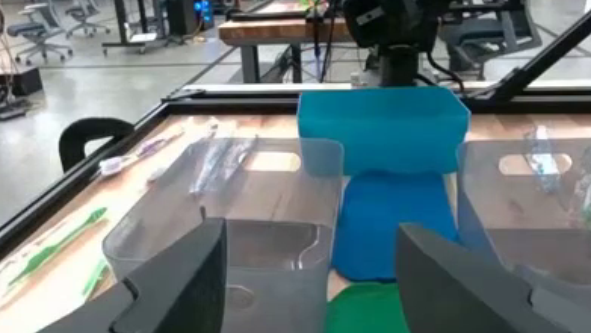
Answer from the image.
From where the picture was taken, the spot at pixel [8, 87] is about 3748 mm away.
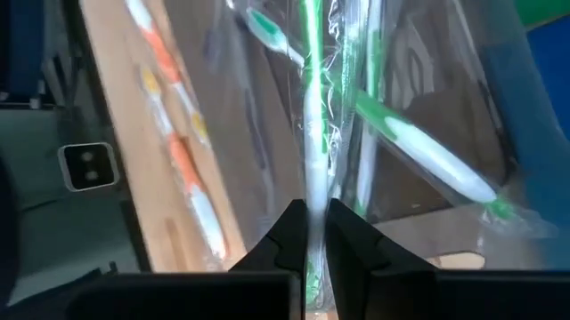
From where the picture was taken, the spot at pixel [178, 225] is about 277 mm away.
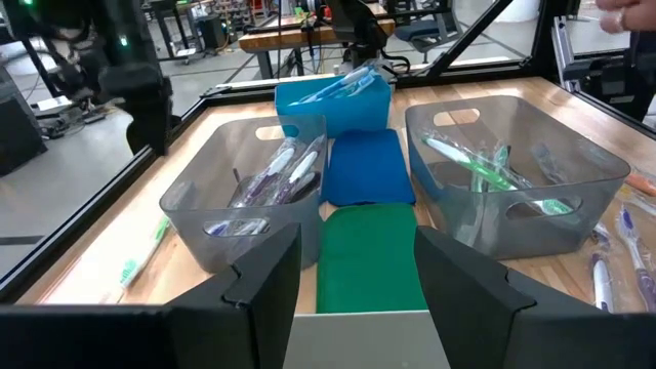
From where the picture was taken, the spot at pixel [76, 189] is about 2344 mm away.
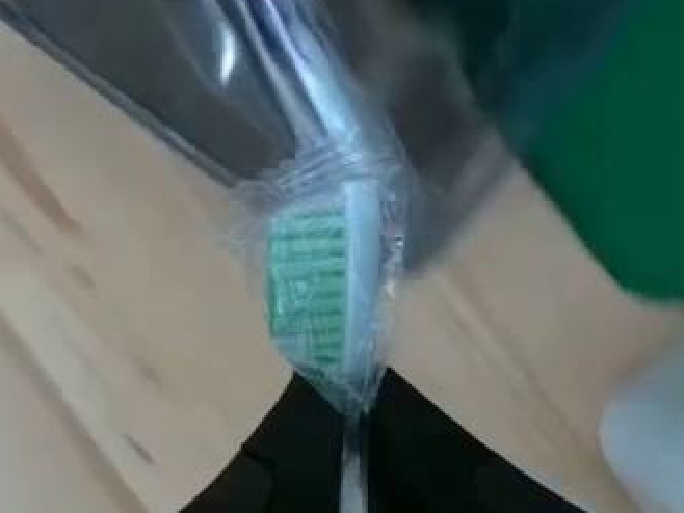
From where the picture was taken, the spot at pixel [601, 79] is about 281 mm away.
